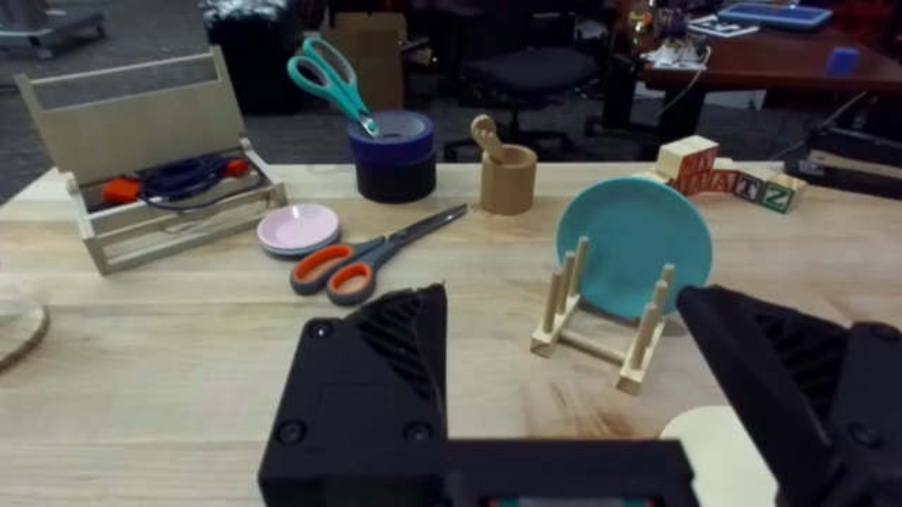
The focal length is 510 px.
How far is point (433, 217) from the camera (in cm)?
54.4
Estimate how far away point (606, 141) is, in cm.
276.1
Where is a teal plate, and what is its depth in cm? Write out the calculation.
Pixel: (640, 223)
Opposite edges: (597, 183), (673, 309)
Apparent size = √((673 - 597)² + (309 - 183)²) = 147 px
True size ≈ 11.7 cm
Distance = focal length · true size / apparent size = 510 · 11.7 / 147 = 40.6 cm
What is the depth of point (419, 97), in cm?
336.6
